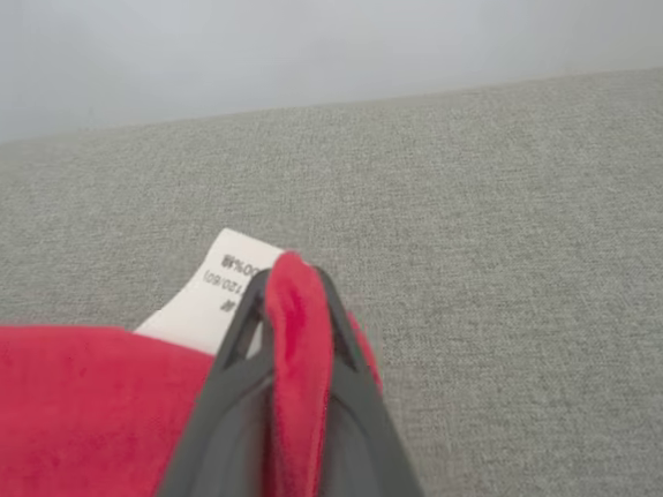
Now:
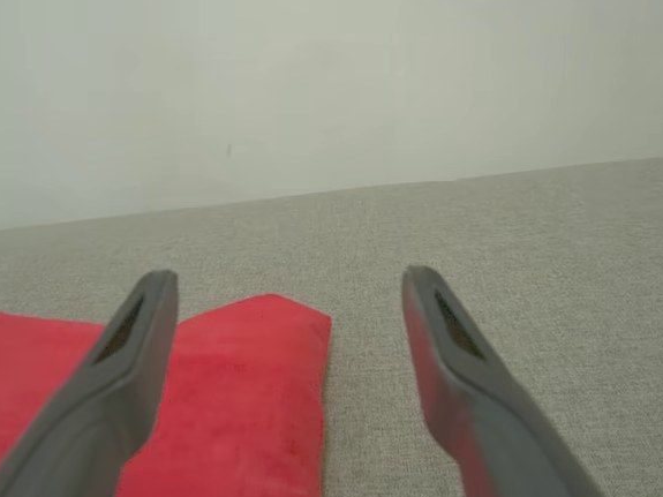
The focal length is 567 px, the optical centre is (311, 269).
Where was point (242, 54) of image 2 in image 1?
out of view
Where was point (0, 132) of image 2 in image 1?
out of view
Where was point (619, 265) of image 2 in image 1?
out of view
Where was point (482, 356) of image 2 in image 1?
on the gripper
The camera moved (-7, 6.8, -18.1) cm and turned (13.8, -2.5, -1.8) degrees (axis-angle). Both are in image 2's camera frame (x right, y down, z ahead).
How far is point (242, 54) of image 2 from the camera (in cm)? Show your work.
Same point in image 1: out of view, so can't triangulate
Estimated depth ≈ 61.4 cm
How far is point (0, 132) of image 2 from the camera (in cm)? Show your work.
Same point in image 1: out of view, so can't triangulate
Estimated depth ≈ 67.6 cm
